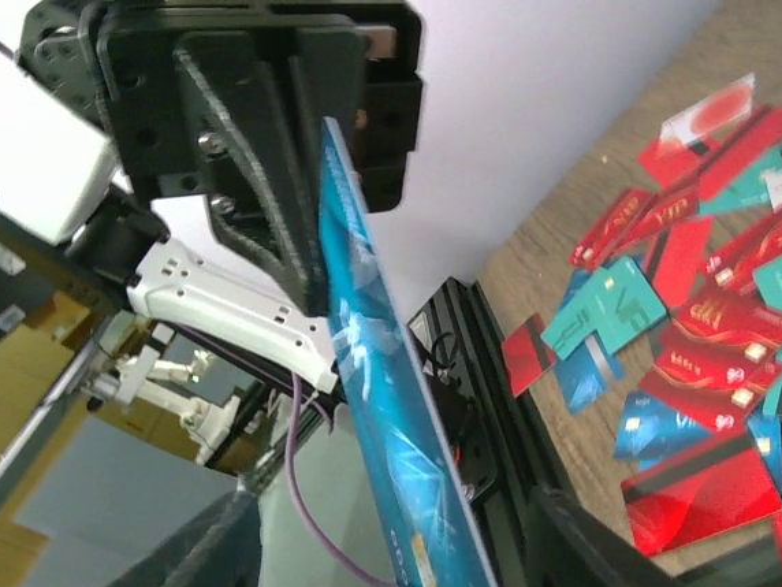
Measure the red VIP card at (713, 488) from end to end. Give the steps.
Actual span ≈ 8.3 cm
Edges: (631, 524), (765, 466)
Span in the image = √((765 - 631)² + (524 - 466)²) = 146 px
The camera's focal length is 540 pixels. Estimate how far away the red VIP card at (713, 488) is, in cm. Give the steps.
Depth = focal length × actual span / span in the image = 540 × 8.3 / 146 = 30.7 cm
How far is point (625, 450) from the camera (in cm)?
36.2
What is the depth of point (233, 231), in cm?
16.4
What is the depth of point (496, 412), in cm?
49.9
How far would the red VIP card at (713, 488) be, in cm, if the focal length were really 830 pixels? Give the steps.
Depth = focal length × actual span / span in the image = 830 × 8.3 / 146 = 47.2 cm
